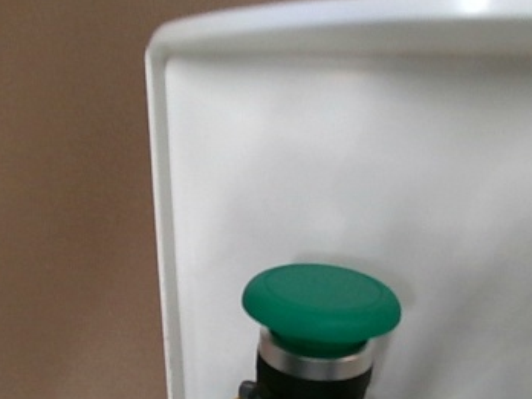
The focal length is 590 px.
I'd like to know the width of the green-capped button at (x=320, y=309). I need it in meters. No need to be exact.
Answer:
0.04 meters
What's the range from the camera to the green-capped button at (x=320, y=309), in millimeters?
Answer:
137 millimeters
